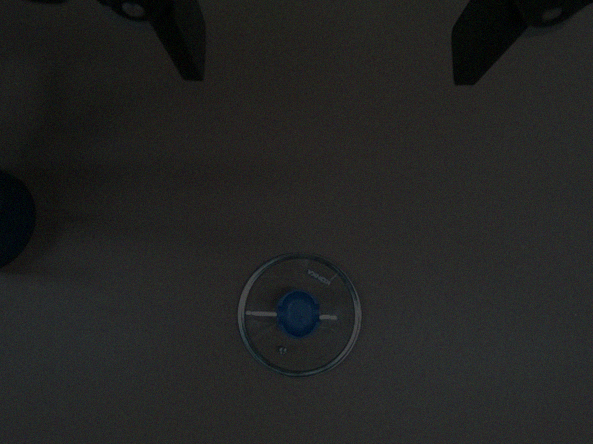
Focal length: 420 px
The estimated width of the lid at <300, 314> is 17.2 cm.
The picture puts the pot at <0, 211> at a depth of 55.4 cm.
